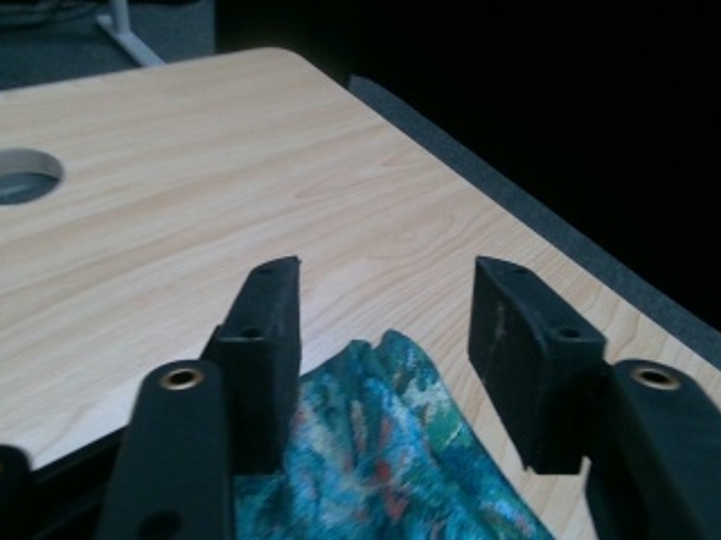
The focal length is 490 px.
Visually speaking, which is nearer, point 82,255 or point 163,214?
point 82,255

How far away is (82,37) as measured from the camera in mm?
1523

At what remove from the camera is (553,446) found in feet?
0.264

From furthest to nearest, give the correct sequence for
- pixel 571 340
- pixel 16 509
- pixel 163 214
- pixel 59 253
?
pixel 163 214
pixel 59 253
pixel 571 340
pixel 16 509

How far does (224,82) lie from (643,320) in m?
0.329

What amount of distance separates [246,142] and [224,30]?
2.914 feet

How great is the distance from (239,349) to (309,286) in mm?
181

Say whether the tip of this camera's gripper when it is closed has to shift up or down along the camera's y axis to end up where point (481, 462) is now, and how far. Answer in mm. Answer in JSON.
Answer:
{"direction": "down", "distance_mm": 61}

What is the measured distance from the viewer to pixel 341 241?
0.280m

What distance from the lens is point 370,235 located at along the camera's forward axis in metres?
0.289

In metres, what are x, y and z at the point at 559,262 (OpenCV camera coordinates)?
(0.125, -0.005, 0.313)

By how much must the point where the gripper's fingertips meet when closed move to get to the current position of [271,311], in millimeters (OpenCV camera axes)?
(-19, -1, -34)

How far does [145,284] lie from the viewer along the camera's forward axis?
0.756 feet

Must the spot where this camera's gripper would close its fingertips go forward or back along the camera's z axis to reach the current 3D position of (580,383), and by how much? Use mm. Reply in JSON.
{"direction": "back", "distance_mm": 38}

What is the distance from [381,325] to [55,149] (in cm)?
21.6

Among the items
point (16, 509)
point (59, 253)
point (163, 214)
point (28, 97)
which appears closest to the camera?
point (16, 509)

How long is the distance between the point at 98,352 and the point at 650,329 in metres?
0.293

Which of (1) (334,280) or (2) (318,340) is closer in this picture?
(2) (318,340)

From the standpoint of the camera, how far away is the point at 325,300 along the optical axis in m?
0.249

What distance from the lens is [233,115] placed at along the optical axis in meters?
0.340

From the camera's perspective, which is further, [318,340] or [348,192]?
[348,192]

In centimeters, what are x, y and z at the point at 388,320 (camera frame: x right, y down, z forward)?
(1.4, 2.6, 25.0)

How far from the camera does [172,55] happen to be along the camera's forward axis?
1571mm

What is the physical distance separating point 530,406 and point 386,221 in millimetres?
227

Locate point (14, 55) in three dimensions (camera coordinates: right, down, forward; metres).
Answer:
(-1.017, -0.633, 1.384)

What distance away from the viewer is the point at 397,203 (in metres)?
0.316

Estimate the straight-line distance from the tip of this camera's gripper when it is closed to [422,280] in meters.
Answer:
0.163
